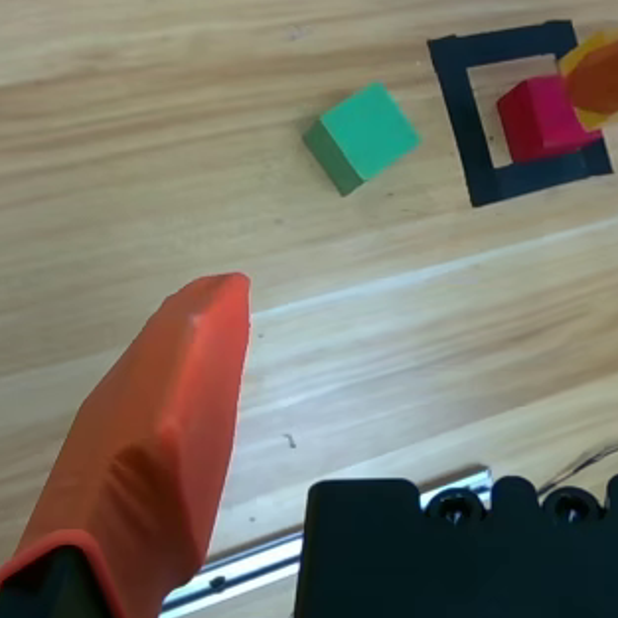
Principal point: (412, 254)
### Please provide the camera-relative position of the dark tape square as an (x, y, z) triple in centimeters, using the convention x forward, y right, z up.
(46.2, 3.2, 7.9)

